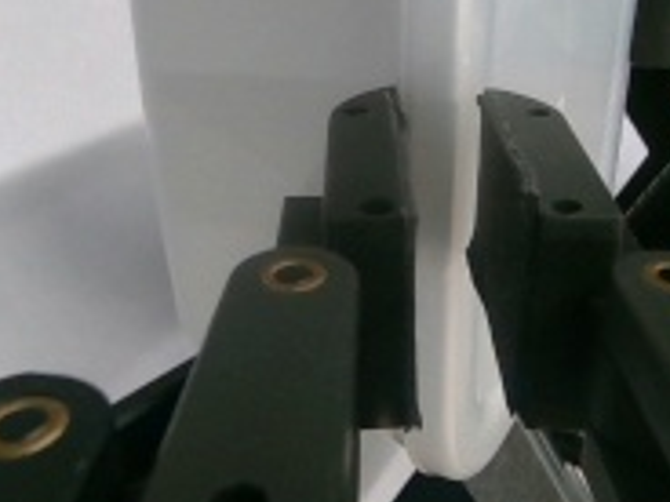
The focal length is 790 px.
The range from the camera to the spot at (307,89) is 14.4 centimeters.
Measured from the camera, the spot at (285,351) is 6.7 centimeters away.
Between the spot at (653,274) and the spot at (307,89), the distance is 8.3 centimeters.
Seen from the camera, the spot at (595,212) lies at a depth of 8.0 centimeters.
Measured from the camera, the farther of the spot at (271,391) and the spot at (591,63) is the spot at (591,63).
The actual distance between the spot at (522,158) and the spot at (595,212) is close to 1.4 centimeters.
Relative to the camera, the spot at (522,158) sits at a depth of 9.2 centimeters.
